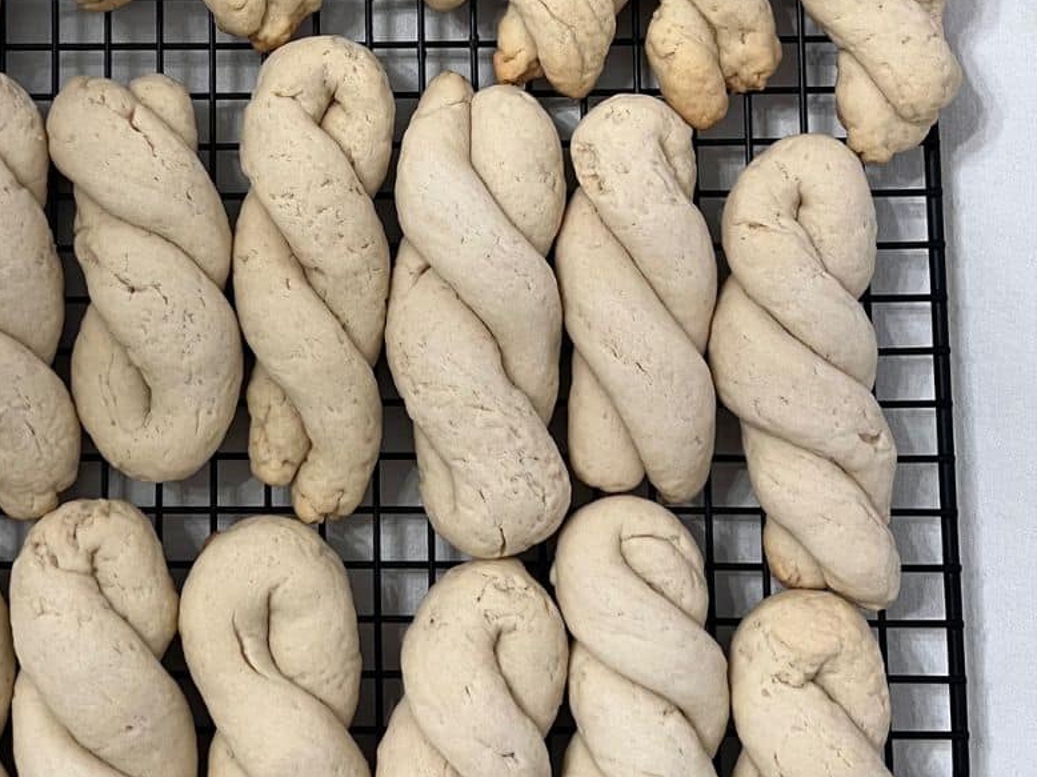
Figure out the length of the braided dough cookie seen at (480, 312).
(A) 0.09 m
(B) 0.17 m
A
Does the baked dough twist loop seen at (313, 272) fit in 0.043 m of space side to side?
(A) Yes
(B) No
A
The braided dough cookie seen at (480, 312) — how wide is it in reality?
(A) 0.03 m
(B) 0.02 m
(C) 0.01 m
A
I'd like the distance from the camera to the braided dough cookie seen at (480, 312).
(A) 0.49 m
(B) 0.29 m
A
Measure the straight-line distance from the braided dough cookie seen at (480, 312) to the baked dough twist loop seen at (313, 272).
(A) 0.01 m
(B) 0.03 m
B
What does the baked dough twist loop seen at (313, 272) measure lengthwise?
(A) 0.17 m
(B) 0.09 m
B
